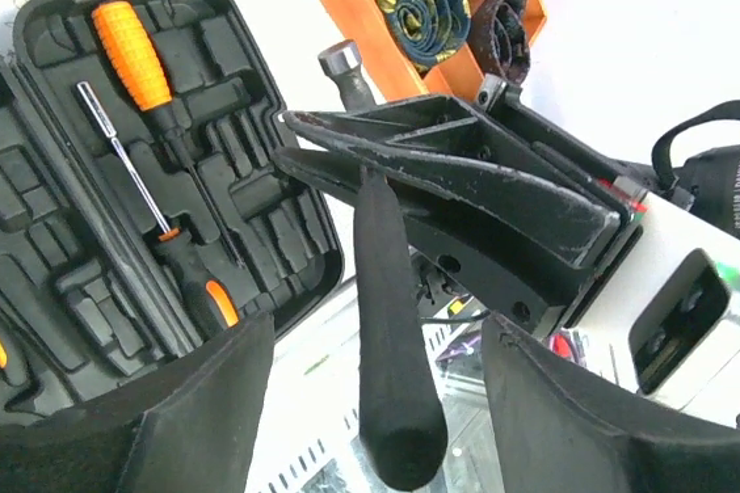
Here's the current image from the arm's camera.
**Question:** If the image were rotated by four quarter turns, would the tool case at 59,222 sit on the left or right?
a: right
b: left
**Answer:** b

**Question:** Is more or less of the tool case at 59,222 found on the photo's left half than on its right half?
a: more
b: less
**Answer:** a

